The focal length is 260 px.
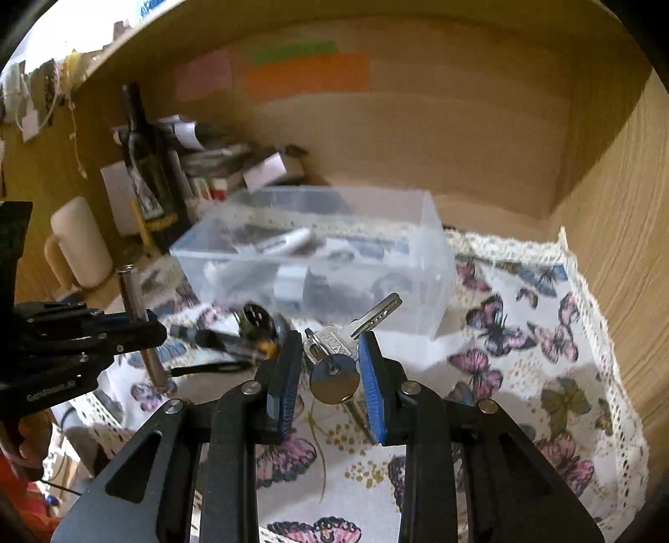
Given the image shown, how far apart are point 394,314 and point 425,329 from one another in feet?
0.111

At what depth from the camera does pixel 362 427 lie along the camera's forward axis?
0.159 m

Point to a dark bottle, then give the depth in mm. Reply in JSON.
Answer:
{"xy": [146, 167], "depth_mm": 275}

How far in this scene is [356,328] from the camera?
129 millimetres

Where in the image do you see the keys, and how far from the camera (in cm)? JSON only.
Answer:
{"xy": [335, 359], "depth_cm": 11.9}

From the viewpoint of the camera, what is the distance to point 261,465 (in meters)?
0.137

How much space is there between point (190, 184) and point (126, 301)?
0.938 ft

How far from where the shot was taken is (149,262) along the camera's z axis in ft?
1.155

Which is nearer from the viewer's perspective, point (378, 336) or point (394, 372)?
point (394, 372)

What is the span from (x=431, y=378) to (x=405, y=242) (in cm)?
19.8

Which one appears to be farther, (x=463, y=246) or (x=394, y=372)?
(x=463, y=246)

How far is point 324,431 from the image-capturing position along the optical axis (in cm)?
15.8

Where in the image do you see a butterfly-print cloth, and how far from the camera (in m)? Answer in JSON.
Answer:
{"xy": [523, 376], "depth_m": 0.167}

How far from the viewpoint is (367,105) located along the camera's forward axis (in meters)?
0.314

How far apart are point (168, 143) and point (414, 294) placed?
39.1 centimetres

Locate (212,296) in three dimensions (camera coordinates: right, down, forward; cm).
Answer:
(-12.0, 2.0, 24.9)

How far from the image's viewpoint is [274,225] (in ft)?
1.200

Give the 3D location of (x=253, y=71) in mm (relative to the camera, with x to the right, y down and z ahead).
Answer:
(-124, -341, 314)

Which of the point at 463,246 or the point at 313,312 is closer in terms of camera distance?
the point at 313,312

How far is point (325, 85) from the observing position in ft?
1.017

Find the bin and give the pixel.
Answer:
(435, 251)

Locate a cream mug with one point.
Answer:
(82,242)
